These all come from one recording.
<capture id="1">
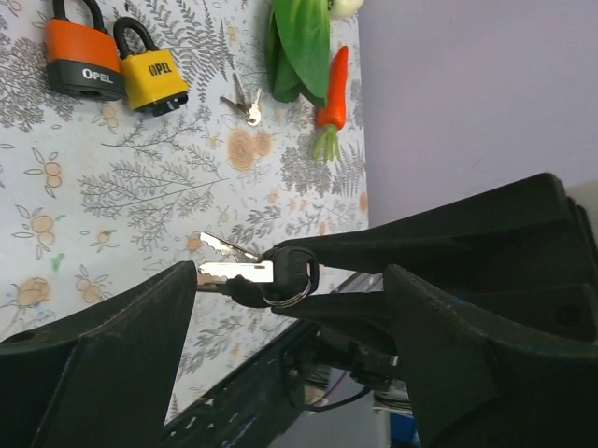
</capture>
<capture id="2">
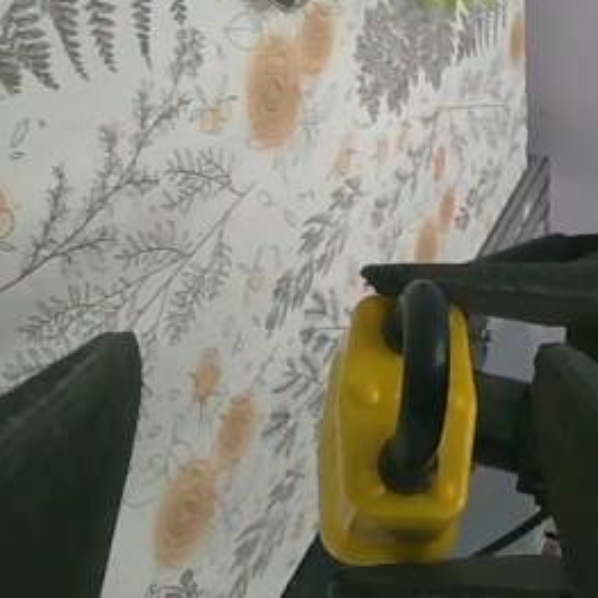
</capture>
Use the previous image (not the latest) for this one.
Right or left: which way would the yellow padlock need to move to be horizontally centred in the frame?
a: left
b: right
b
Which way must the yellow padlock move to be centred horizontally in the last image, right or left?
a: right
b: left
b
